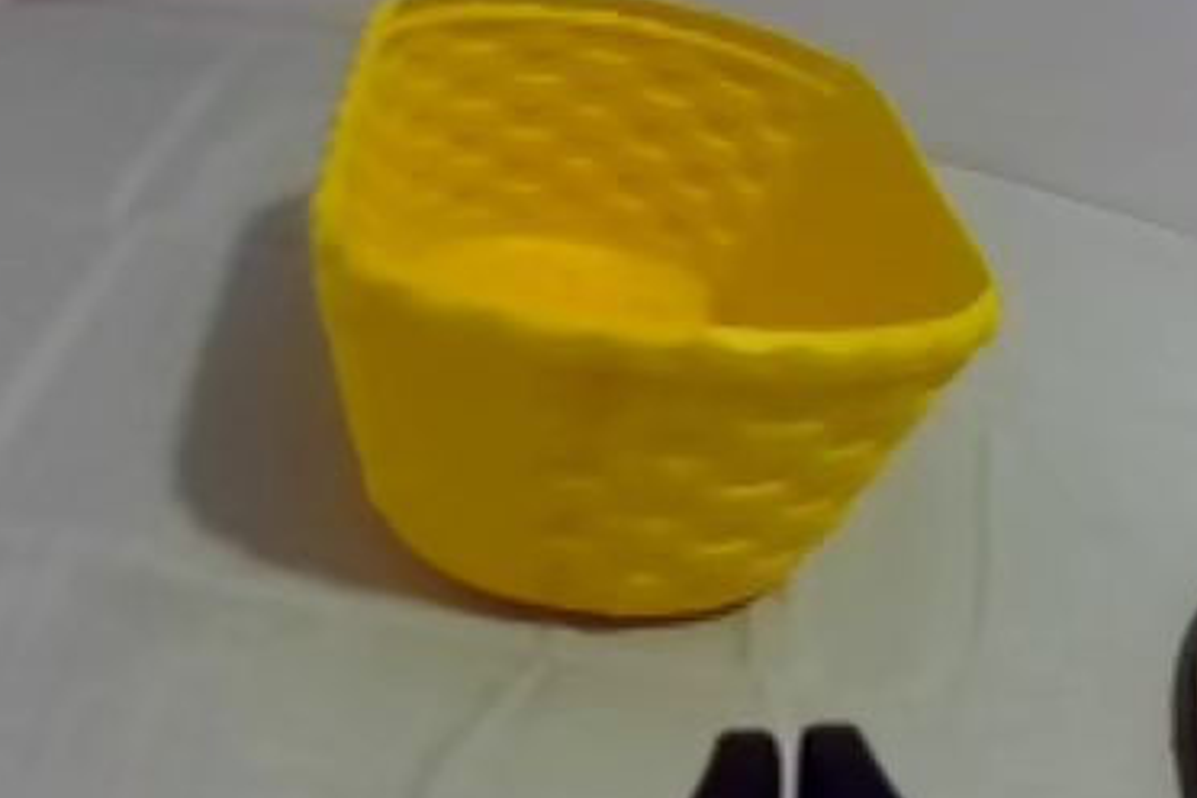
true width of the yellow basket (inches) = 6.7
